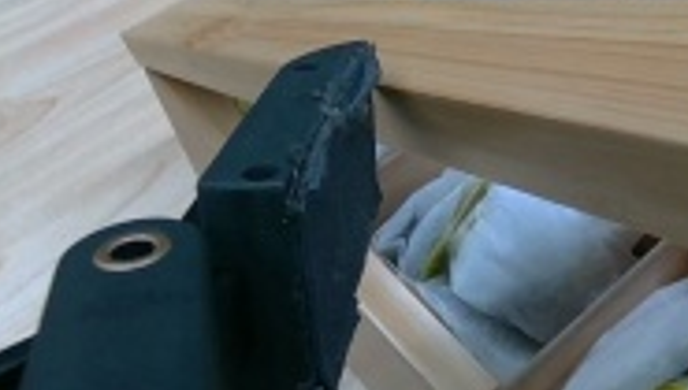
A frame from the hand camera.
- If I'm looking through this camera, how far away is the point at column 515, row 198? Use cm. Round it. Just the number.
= 21
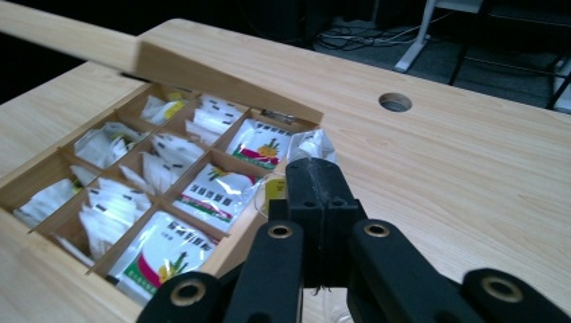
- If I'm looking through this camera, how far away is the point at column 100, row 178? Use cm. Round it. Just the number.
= 26
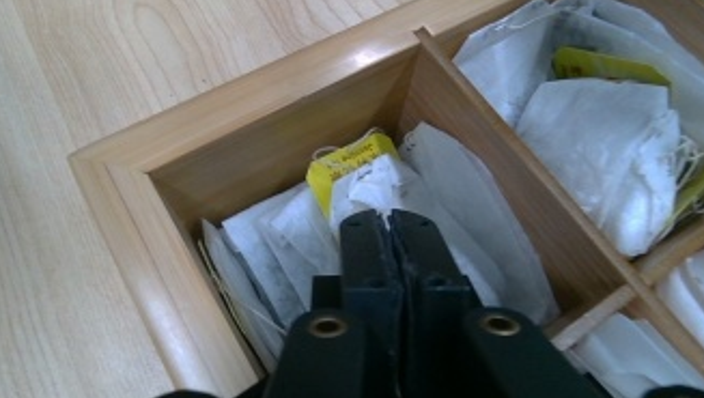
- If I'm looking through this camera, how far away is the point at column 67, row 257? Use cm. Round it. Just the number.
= 16
